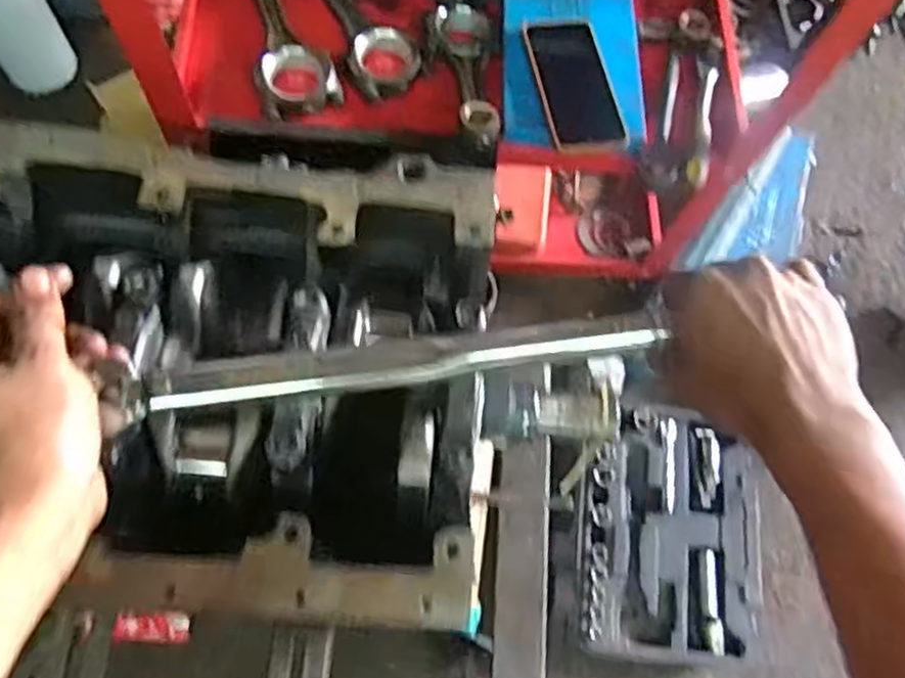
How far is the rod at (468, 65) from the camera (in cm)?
83.6
